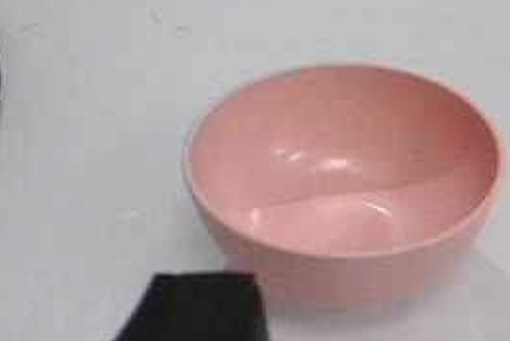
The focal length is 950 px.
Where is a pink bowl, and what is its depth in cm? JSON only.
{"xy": [343, 182], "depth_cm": 45.2}
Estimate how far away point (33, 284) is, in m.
0.409
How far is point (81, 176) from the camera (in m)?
0.470
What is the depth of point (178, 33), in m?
0.592
